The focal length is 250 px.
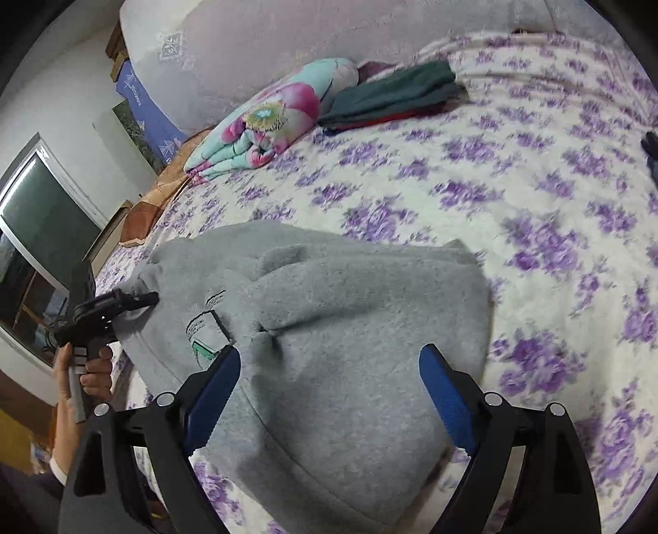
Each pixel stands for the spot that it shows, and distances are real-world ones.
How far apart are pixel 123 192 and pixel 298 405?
5.963 feet

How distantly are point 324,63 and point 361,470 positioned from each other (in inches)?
31.93

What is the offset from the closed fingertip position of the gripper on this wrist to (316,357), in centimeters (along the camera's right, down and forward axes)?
(-0.9, 1.2, 2.4)

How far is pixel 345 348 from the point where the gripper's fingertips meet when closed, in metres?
0.023

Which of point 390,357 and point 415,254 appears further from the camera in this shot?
point 415,254

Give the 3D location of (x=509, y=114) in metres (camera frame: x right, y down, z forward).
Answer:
(0.276, -0.254, 0.250)

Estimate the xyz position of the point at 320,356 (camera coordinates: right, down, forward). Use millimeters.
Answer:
(-5, 48, 152)

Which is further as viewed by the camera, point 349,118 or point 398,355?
point 349,118

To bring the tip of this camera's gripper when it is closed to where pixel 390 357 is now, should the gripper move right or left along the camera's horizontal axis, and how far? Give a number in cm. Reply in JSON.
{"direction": "right", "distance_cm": 3.4}

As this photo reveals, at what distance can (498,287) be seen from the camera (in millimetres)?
142

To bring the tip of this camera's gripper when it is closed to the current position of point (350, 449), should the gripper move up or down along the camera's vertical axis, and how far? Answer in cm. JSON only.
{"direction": "down", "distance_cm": 5.6}

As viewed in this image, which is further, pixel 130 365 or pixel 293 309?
pixel 130 365

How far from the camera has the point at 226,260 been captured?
0.274 m

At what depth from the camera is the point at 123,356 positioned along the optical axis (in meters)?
0.300

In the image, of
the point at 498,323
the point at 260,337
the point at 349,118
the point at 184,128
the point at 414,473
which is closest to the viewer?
the point at 414,473

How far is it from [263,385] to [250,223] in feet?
0.703

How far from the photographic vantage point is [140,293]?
0.996ft

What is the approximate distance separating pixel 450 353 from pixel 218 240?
11.41 inches

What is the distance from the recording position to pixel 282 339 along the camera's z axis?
16.7 cm

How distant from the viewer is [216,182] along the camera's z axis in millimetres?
554

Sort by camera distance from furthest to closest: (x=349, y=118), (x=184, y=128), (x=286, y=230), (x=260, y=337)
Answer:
(x=184, y=128)
(x=349, y=118)
(x=286, y=230)
(x=260, y=337)

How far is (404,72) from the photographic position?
349 mm

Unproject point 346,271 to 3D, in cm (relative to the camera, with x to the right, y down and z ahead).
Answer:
(1.1, -0.5, 15.7)

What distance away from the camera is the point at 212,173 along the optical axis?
59.0 centimetres

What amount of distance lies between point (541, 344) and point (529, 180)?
0.552ft

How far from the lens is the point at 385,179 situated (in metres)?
0.270

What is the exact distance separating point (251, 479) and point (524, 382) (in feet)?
0.564
